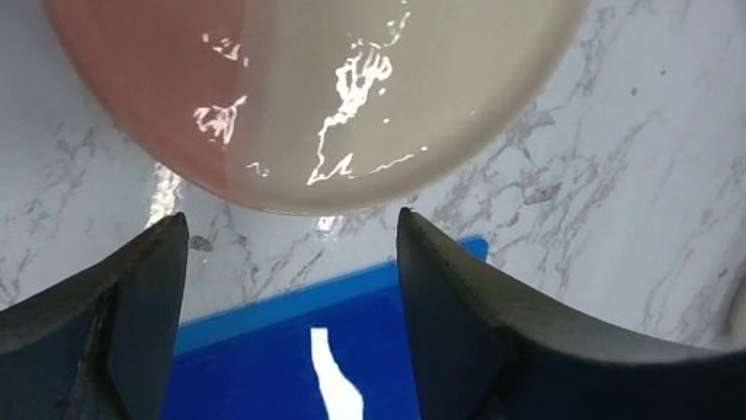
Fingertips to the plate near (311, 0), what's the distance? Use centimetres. 7.5 centimetres
